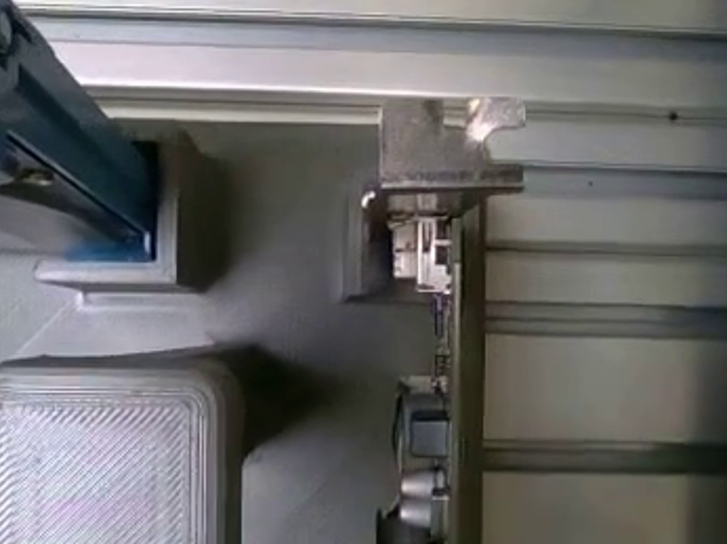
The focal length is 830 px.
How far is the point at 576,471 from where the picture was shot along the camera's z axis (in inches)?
9.28

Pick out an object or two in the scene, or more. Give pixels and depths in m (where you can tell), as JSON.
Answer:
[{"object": "gpu", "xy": [469, 437]}, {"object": "grey holder tray", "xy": [288, 311], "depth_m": 0.228}]

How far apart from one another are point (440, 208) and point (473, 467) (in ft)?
0.371

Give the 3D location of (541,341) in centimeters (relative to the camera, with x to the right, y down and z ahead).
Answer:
(5.1, 2.0, 23.8)

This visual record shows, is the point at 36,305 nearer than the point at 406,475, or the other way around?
the point at 406,475

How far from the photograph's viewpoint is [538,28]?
0.802 ft

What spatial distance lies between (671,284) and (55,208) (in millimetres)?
170

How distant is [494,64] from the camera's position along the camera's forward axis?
24.3 centimetres

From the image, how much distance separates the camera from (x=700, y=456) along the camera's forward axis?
0.778ft

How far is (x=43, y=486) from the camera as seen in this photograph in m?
0.085

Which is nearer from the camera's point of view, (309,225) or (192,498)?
(192,498)

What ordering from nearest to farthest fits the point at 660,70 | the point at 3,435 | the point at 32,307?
the point at 3,435
the point at 32,307
the point at 660,70

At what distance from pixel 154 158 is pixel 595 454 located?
0.146m

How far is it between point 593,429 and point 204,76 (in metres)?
0.150

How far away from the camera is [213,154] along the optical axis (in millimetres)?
231

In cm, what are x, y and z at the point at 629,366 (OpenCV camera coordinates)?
(7.7, 2.7, 23.9)

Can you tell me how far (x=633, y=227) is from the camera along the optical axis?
0.793ft

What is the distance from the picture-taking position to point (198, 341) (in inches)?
8.90
